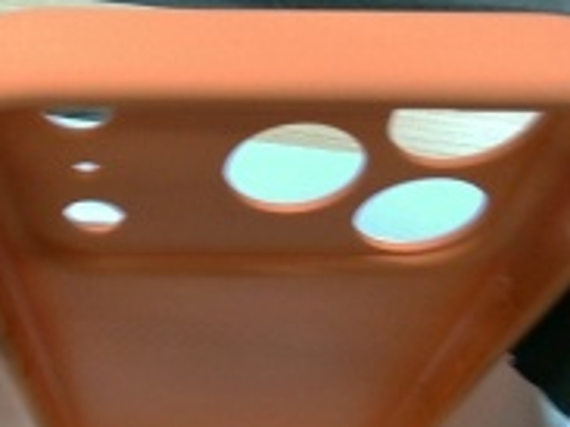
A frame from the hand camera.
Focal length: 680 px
* **measured depth of point column 375, row 247:** 9 cm
* **measured depth of the orange phone case near column 291, row 278:** 9 cm
* **measured depth of point column 378, row 4:** 134 cm
* **measured depth of point column 518, row 204:** 8 cm
* **measured depth of point column 95, row 160:** 7 cm
* **measured depth of point column 216, row 191:** 7 cm
